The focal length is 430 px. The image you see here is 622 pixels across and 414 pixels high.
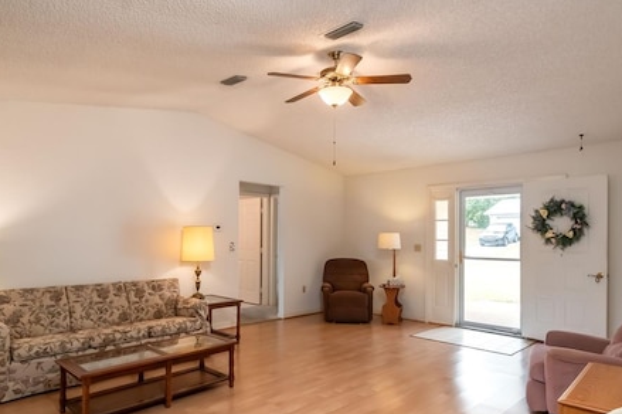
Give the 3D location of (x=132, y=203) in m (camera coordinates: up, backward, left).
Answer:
(0.04, -4.86, 2.05)

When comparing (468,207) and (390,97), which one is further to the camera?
(468,207)

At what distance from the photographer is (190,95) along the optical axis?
15.0ft

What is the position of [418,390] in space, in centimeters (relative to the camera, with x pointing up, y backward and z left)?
(-157, -368, -91)

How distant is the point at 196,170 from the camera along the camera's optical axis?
5468 mm

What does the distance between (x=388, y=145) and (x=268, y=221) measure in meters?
2.32

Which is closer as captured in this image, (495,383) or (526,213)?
(495,383)

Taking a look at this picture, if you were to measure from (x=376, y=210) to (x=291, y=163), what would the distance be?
5.32 feet

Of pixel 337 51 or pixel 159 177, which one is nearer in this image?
pixel 337 51

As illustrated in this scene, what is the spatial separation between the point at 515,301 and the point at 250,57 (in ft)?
15.8

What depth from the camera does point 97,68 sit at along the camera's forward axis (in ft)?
11.4

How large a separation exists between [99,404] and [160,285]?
187cm

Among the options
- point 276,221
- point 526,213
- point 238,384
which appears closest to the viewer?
point 238,384

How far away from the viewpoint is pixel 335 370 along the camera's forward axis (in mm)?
4149

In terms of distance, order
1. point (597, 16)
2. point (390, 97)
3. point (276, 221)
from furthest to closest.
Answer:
point (276, 221), point (390, 97), point (597, 16)

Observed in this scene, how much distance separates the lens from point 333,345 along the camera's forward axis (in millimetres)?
5113

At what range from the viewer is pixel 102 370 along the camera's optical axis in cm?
280

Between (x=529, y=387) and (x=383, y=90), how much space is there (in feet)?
9.18

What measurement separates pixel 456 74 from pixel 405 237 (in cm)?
343

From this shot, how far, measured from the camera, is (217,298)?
5.31m

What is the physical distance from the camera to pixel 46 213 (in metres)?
4.21

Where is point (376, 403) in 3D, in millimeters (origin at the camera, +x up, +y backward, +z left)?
(-1550, -3377, -508)

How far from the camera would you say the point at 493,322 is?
6194mm
